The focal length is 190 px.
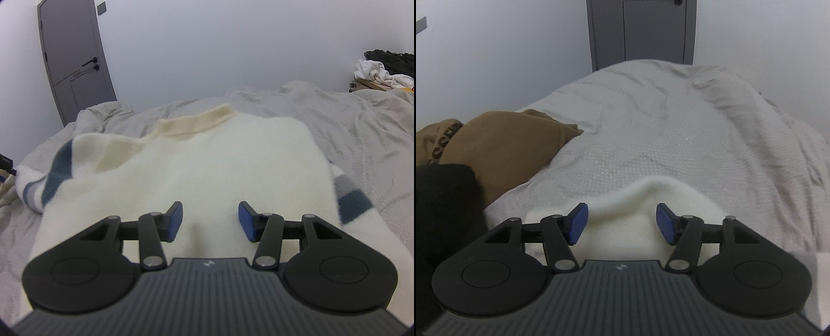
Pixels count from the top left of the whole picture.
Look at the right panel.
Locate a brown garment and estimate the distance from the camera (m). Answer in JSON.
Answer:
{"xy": [502, 150], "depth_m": 0.281}

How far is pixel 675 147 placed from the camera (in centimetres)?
34.9

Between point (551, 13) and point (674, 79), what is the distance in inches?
51.82

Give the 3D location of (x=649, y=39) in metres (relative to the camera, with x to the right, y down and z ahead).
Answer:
(0.223, -0.920, 1.200)

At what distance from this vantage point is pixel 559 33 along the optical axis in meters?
1.304

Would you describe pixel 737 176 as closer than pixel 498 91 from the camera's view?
Yes

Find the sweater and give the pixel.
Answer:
[649, 197]

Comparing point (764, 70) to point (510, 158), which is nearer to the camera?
point (510, 158)

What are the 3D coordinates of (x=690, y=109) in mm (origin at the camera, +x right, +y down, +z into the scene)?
(181, -139, 454)

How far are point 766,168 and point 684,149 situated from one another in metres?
0.171

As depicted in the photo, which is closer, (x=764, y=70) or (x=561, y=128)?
(x=561, y=128)

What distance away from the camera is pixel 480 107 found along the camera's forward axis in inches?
44.60

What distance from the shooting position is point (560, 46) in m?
1.381

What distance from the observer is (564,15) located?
1.227 metres

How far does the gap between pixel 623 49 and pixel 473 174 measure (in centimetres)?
154.4

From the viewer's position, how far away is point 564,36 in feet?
4.426

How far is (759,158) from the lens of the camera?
0.308 meters

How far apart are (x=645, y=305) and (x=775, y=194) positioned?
1.120ft

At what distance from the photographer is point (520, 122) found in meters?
0.318
